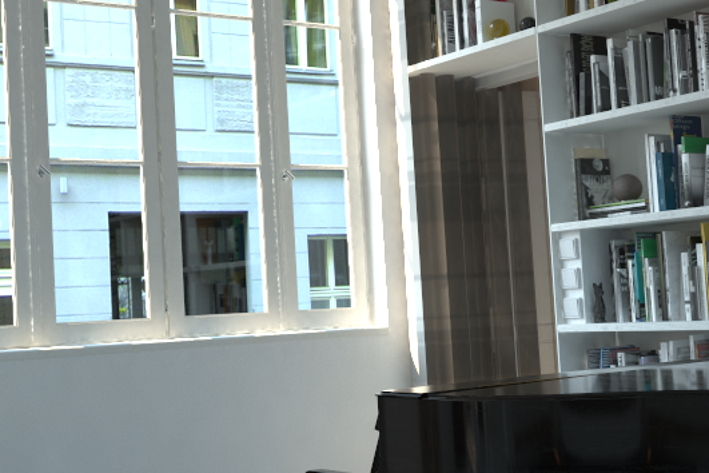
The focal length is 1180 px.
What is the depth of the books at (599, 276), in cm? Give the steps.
Opposite edges: (587, 229), (587, 324)
Real span ≈ 35.0 cm
Span in the image = 324 − 229 = 95 px
Depth = focal length × real span ÷ span in the image = 1180 × 35.0 ÷ 95 = 434.7 cm
